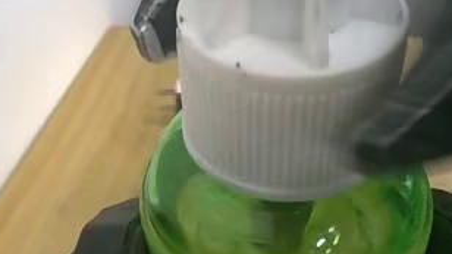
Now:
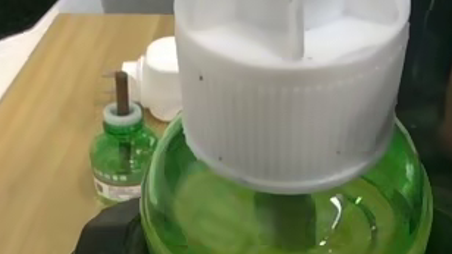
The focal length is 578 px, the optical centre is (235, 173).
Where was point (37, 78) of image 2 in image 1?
[88, 92]
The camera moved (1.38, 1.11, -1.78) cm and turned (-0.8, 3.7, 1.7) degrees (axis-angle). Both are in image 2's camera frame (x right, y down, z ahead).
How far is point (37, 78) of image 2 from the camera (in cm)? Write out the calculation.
Match in image 1: (88, 92)
Lens distortion: small
Without the rotation = (88, 92) rotated by (0.8, -3.7, -1.7) degrees = (45, 87)
Parallax in y = 87 − 78 = 9 px, too small to triangulate
Depth ≈ 51.6 cm
